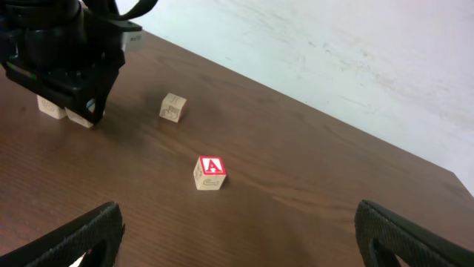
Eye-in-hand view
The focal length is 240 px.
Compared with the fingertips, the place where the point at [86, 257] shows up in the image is lower.
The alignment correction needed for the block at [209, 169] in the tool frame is 1.2 inches to the left and 3.5 inches down.
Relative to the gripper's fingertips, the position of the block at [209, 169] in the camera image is higher.
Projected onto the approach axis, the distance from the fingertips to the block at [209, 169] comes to 6.8 inches.
